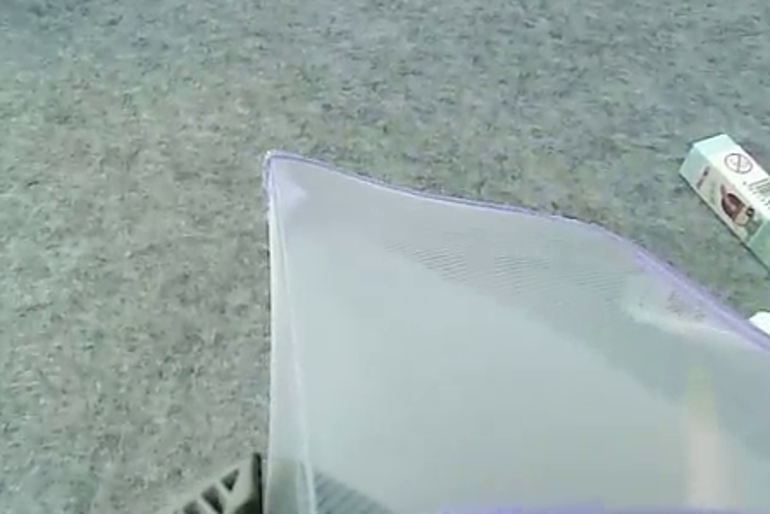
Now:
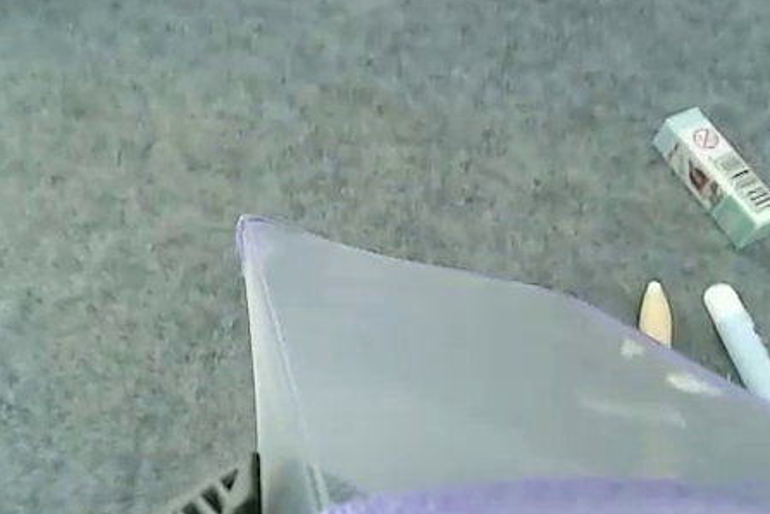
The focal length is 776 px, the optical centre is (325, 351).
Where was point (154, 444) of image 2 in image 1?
[113, 467]
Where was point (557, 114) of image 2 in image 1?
[574, 141]
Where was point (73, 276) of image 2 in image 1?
[38, 282]
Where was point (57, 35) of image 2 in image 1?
[48, 47]
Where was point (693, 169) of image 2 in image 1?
[726, 195]
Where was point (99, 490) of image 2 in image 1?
out of view
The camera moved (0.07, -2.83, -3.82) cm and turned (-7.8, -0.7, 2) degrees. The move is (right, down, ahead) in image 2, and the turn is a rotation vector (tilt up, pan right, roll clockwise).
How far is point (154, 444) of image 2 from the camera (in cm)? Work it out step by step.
In image 1: (113, 467)
Lens distortion: small
Without the rotation = (113, 467) rotated by (7.8, 0.7, -2) degrees = (128, 367)
Disparity in y = 367 - 444 = -77 px
Pixels from centre = 367 - 351 = 16 px
Depth = (focal length × move down - pixels from centre × move ahead) / disparity = (776 × (-2.83) - 16 × (-3.82)) / (-77) = (-2196.08 - (-61.12)) / (-77) = -2134.96 / (-77) = 27.7 cm
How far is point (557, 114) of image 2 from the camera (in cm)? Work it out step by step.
In image 1: (574, 141)
Lens distortion: small
Without the rotation = (574, 141) rotated by (7.8, 0.7, -2) degrees = (587, 12)
Disparity in y = 12 - 114 = -102 px
Pixels from centre = 12 - 351 = -339 px
Depth = (focal length × move down - pixels from centre × move ahead) / disparity = (776 × (-2.83) - (-339) × (-3.82)) / (-102) = (-2196.08 - 1294.98) / (-102) = -3491.06 / (-102) = 34.2 cm
